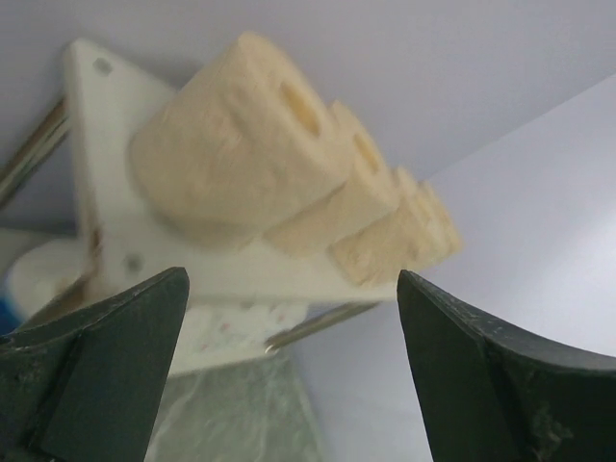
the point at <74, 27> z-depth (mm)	265
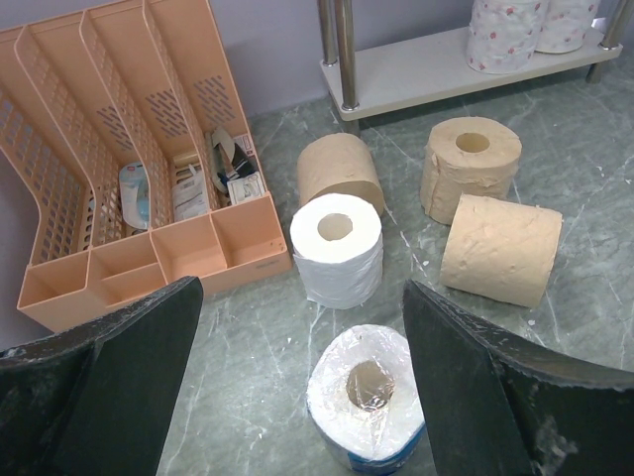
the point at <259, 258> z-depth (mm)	552
